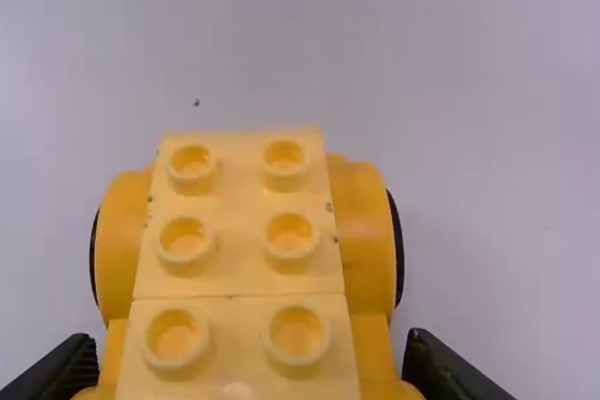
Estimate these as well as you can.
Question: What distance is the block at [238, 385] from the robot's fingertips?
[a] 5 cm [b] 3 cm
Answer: b

